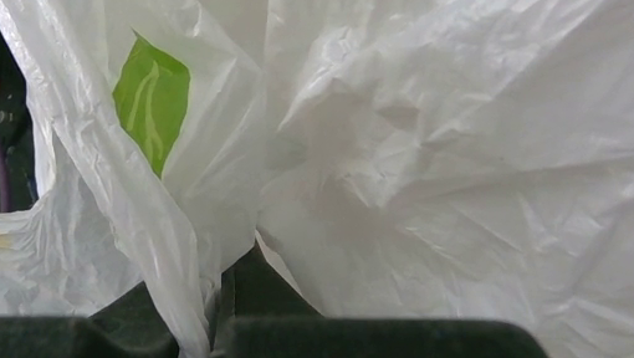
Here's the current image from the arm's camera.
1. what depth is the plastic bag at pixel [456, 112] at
18.5 cm
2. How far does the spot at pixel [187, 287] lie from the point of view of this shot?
9.0 cm
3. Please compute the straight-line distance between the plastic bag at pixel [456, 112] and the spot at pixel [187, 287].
12.3 cm
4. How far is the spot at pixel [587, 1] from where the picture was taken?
16.9 cm
